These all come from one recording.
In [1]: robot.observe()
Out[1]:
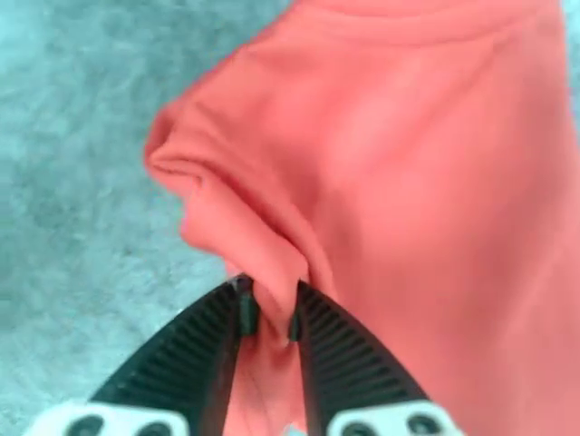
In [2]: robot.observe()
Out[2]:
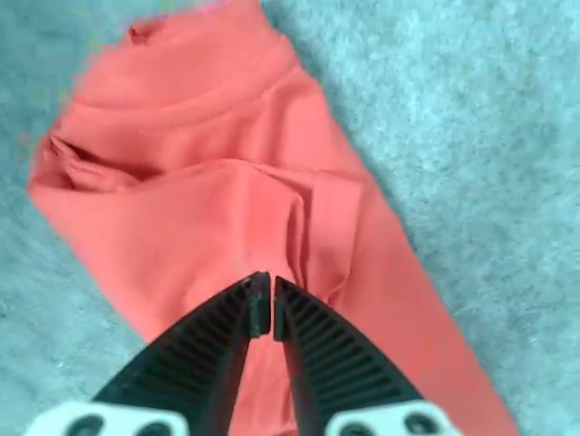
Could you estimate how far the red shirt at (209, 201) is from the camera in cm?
15.2cm
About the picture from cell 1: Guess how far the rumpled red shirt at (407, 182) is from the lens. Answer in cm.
14.9cm
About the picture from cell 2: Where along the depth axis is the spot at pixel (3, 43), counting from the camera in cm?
13.9cm
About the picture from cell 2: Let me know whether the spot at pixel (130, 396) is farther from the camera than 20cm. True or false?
false
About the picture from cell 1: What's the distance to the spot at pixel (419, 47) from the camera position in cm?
13.1cm
